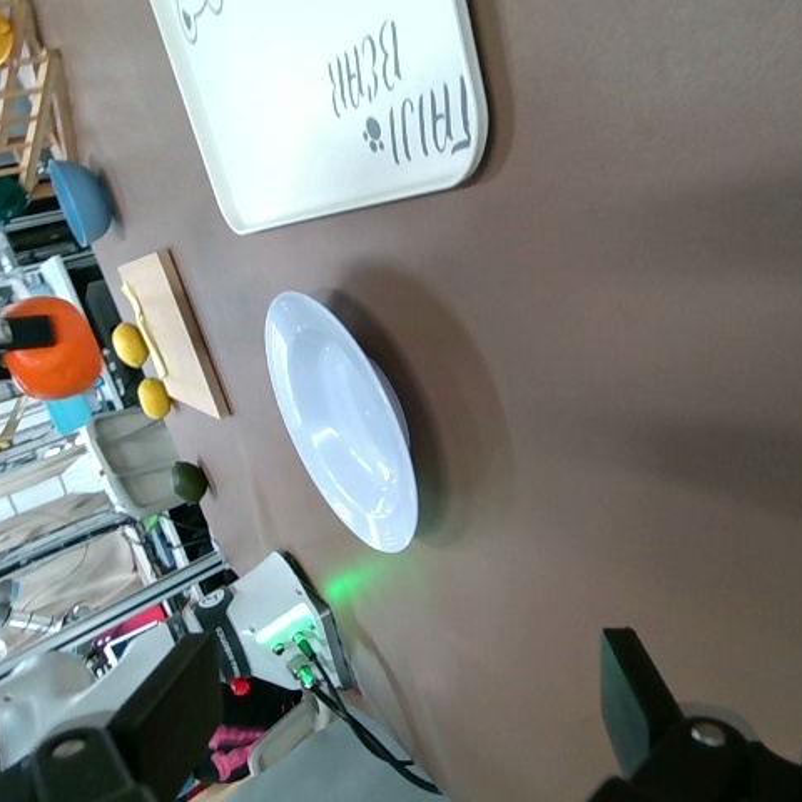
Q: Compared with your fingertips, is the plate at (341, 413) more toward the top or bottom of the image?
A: Top
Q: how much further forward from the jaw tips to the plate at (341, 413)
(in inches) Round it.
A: Around 15 inches
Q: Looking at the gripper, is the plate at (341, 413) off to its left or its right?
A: Left
